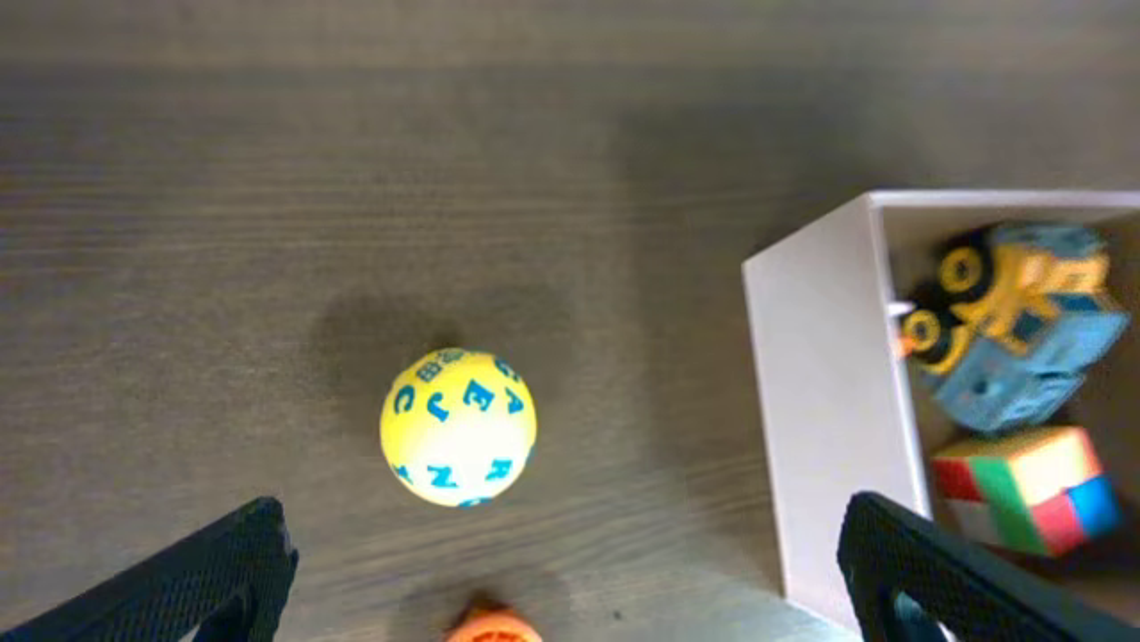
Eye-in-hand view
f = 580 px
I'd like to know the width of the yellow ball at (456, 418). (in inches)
2.5 in
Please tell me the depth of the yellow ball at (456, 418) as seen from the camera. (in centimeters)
22.3 cm
